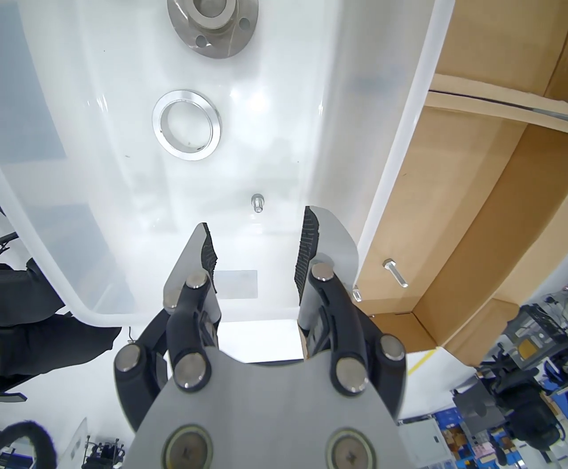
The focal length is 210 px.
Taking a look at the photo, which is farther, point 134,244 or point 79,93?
point 134,244

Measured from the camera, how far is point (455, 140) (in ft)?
0.63

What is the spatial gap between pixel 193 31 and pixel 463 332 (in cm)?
51.2

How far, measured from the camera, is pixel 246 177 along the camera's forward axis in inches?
7.79

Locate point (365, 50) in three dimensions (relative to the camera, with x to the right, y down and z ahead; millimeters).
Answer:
(55, -101, 116)

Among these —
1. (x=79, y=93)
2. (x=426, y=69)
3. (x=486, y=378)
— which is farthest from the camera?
(x=486, y=378)

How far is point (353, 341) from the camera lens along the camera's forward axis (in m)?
0.07

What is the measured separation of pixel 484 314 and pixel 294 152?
47.2 centimetres

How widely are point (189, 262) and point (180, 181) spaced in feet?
0.40

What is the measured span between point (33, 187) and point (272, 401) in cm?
15.1

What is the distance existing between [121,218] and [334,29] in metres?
0.24

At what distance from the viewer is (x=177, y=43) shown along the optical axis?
0.458ft

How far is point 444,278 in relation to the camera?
29.2cm

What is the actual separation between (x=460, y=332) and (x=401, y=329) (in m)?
0.10

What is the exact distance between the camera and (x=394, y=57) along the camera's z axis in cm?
9.1

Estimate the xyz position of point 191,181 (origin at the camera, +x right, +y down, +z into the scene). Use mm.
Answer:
(-74, -41, 197)

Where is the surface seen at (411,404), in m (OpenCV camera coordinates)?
(2.500, 3.181, 3.494)

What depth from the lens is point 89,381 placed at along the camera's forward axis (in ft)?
6.63

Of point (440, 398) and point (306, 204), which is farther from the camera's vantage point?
point (440, 398)

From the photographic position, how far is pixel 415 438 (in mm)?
3927

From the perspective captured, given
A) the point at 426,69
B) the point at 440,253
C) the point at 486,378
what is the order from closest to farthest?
the point at 426,69 → the point at 440,253 → the point at 486,378

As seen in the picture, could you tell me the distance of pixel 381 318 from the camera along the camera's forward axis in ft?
1.12
